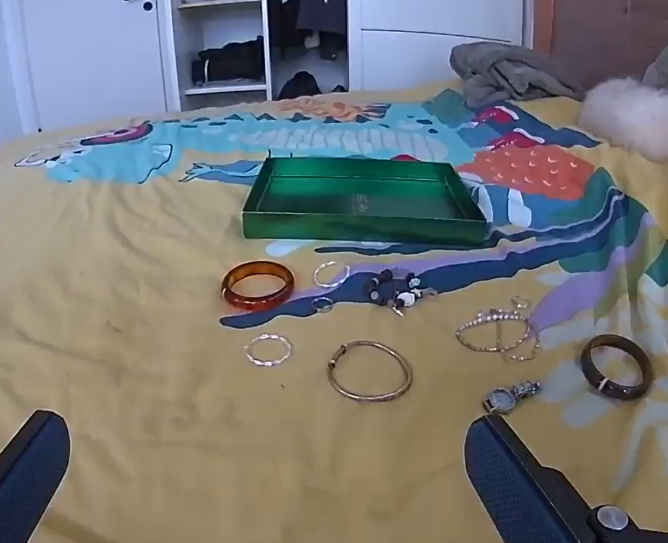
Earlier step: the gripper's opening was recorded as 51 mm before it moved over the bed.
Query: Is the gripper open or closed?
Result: It is open
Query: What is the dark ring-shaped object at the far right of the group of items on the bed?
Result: It is a dark brown bangle bracelet.
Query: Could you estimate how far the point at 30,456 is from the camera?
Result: approximately 0.075 m
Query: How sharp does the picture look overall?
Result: The picture is somewhat soft and grainy, though the main objects can still be made out.
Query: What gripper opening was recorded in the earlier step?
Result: 51 mm
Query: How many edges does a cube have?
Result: A cube has twelve edges.
